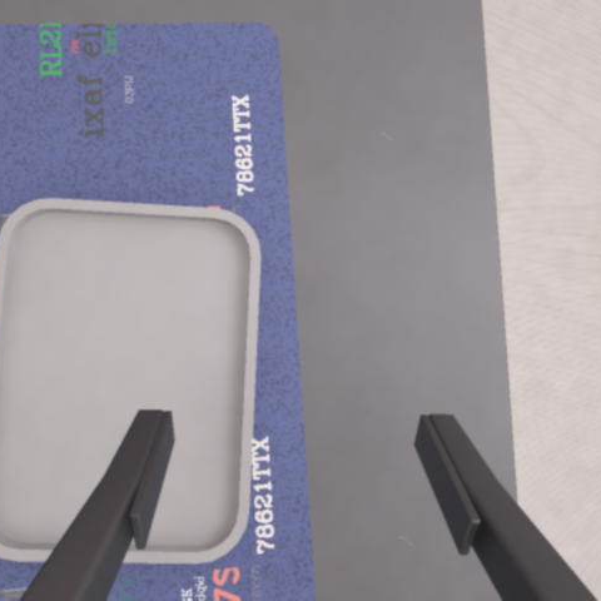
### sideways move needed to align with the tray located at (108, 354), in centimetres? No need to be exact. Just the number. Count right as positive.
-10

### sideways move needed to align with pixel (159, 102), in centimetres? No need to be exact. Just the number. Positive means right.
-8

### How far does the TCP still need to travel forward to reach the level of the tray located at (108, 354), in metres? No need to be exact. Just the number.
0.10

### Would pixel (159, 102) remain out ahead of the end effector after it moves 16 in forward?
No.

